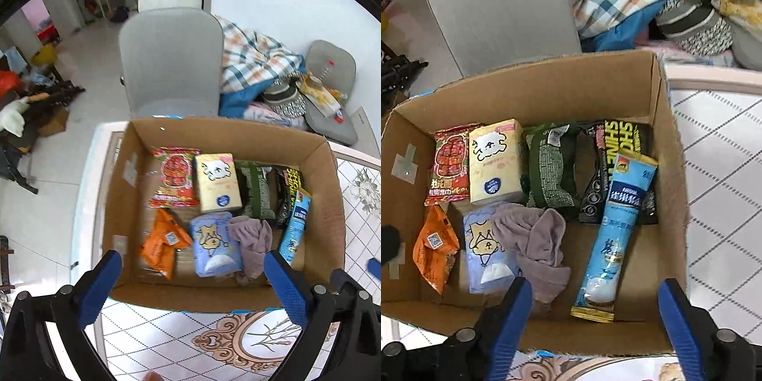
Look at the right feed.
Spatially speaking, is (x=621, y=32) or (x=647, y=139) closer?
(x=647, y=139)

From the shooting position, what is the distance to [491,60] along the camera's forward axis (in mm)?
742

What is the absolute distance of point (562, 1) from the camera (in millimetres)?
560

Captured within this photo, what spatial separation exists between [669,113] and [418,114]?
0.31 meters

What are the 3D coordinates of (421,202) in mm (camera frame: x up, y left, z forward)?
(-13, 223, 347)

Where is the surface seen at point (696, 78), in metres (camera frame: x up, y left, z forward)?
(0.162, -0.172, 0.319)

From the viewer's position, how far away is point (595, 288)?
0.24 meters

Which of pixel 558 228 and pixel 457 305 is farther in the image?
pixel 457 305

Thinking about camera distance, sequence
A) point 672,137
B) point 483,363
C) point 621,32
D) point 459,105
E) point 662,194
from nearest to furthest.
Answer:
point 483,363 < point 672,137 < point 662,194 < point 459,105 < point 621,32

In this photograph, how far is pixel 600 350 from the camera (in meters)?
0.16

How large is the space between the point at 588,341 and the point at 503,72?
0.27 m

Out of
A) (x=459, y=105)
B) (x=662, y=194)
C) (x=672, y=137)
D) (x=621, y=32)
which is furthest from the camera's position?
(x=621, y=32)

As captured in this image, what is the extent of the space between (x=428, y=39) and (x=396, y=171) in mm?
2190

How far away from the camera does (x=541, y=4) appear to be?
1.873 ft

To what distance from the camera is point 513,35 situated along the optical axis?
66.3 centimetres

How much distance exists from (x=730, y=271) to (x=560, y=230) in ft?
0.65

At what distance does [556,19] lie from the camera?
1.997 ft

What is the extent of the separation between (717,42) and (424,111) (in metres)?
0.87

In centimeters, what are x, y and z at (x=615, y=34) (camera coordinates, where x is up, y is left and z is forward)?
(47.6, -12.2, 69.3)

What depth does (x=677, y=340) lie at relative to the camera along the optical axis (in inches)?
3.15

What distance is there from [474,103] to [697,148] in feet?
0.91

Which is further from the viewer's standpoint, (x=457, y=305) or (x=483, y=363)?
(x=457, y=305)

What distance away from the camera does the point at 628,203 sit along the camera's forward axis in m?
0.25
